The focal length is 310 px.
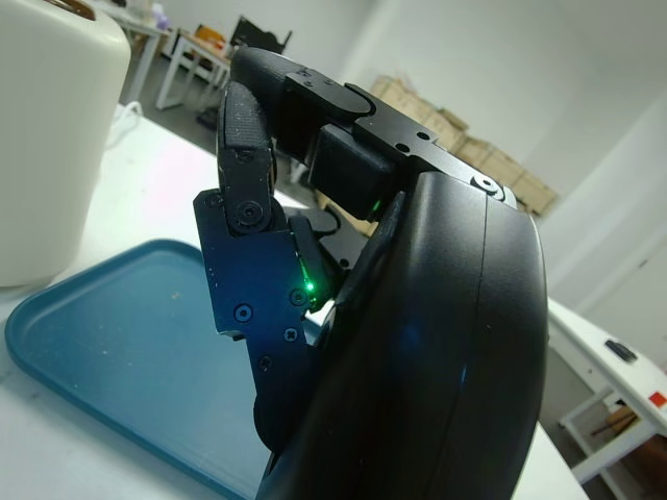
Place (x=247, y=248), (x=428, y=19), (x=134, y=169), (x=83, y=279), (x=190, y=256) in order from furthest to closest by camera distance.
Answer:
(x=428, y=19)
(x=134, y=169)
(x=190, y=256)
(x=83, y=279)
(x=247, y=248)

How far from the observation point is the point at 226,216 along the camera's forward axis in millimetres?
77

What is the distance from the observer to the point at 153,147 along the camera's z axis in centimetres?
47.9

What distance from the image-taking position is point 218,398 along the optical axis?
214 millimetres

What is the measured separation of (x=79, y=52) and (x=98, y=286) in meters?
0.160

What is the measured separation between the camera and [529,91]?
3.042m

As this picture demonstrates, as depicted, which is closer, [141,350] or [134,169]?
[141,350]

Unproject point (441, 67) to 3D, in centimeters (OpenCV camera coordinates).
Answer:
(115.6, -172.1, 302.5)

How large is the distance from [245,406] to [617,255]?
11.707 feet

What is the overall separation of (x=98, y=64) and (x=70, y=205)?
91mm

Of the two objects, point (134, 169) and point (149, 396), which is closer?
point (149, 396)

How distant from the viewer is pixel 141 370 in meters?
0.202

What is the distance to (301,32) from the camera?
120.00 inches

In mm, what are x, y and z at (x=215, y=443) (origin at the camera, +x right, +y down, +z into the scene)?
(-65, 121, 190)

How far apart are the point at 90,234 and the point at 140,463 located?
0.654ft

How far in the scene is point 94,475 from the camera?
150 millimetres

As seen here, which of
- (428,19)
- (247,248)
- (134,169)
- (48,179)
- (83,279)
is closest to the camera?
(247,248)

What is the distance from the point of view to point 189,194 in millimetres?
422

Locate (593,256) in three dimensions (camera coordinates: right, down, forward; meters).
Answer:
(2.445, 0.110, 2.789)

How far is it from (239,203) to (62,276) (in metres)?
0.229

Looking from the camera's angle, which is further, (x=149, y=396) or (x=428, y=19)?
(x=428, y=19)

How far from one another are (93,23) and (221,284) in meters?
0.166

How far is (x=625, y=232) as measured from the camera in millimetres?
2626
